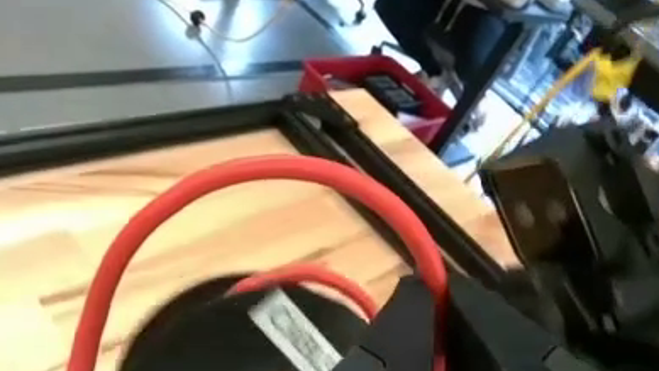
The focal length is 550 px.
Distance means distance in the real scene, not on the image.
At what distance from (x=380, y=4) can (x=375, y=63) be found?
327mm

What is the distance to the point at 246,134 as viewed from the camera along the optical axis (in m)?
0.524

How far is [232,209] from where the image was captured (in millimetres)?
441

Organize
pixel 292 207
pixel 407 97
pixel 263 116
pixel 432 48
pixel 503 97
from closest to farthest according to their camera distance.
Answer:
pixel 292 207 → pixel 263 116 → pixel 407 97 → pixel 432 48 → pixel 503 97

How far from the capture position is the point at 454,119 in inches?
82.54

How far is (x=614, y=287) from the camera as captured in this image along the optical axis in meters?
0.165

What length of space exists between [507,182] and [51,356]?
0.835 feet

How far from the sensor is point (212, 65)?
7.484ft

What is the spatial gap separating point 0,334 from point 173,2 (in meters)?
2.469

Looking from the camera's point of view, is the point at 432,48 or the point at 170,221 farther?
the point at 432,48

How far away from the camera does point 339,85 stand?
2.145 meters

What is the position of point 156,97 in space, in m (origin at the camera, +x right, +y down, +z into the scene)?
(-0.591, -0.303, 1.967)

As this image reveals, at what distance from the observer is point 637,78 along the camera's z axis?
0.711 meters

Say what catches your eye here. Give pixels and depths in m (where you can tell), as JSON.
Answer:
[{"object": "red wire", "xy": [429, 251]}, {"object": "spool", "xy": [214, 349], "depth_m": 0.122}]

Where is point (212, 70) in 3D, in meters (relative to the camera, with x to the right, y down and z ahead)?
(-0.457, -0.455, 2.246)

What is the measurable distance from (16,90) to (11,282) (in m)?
1.602

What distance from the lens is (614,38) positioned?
19.7cm

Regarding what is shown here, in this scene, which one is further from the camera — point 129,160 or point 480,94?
point 480,94
